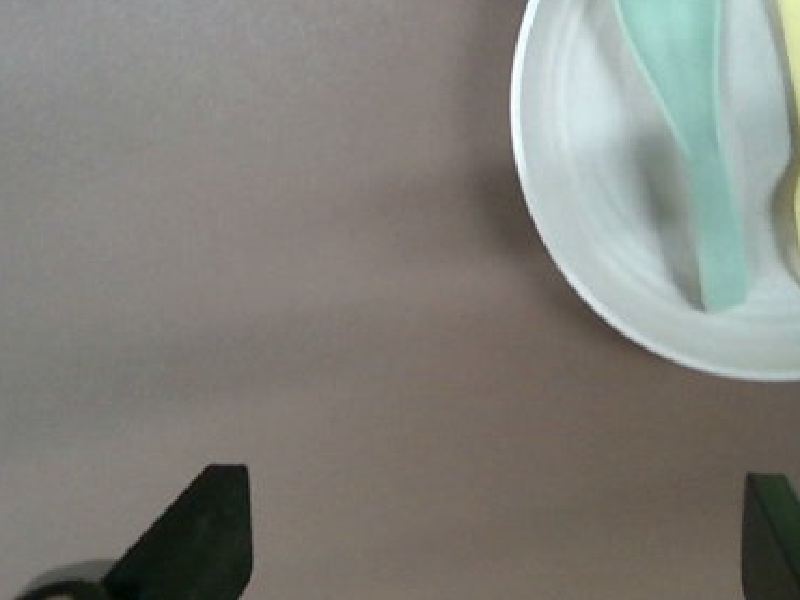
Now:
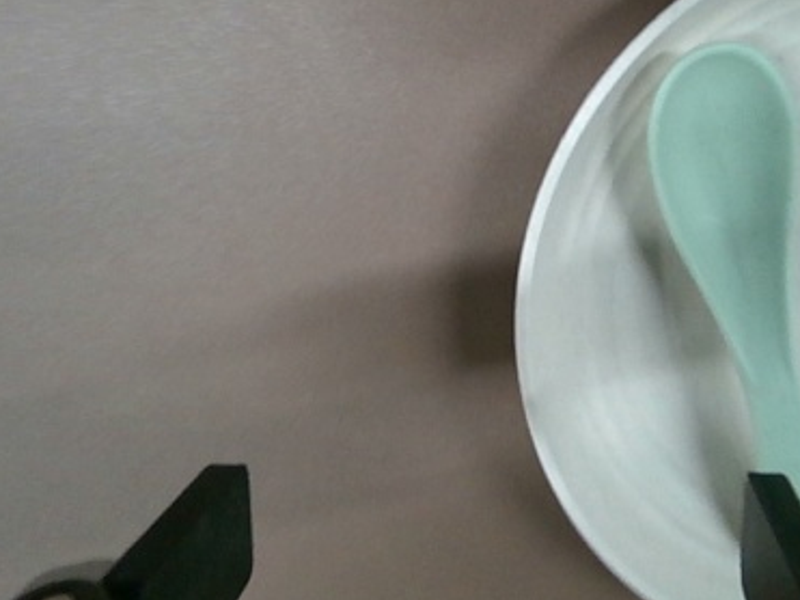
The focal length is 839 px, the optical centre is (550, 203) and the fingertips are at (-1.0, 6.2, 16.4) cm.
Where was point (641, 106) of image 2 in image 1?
out of view
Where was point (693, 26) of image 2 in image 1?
out of view
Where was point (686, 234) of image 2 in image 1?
[639, 47]
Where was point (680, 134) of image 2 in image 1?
out of view
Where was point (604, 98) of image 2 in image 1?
out of view
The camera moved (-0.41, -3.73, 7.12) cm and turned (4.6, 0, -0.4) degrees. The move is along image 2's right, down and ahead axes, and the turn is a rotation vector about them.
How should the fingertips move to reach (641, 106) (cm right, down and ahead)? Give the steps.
Match in image 1: out of view, so can't triangulate
Depth by eye ≈ 20.9 cm
Right of the camera = (x - centre x) × depth / focal length = (641 - 550) × 20.9 / 839 = 2.3 cm
Down from the camera = (y - centre y) × depth / focal length = (106 - 203) × 20.9 / 839 = -2.4 cm
From the fingertips = (right, down, depth) - fingertips = (2.3, -2.4, 20.9) - (-1.0, 6.2, 16.4) = (3.3, -8.6, 4.5) cm
Between the fingers? no
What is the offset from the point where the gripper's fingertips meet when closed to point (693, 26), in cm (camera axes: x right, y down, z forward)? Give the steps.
Match in image 1: out of view, so can't triangulate
Depth by eye ≈ 20.2 cm
Right of the camera = (x - centre x) × depth / focal length = (693 - 550) × 20.2 / 839 = 3.4 cm
Down from the camera = (y - centre y) × depth / focal length = (26 - 203) × 20.2 / 839 = -4.3 cm
From the fingertips = (right, down, depth) - fingertips = (3.4, -4.3, 20.2) - (-1.0, 6.2, 16.4) = (4.4, -10.5, 3.8) cm
Between the fingers? no
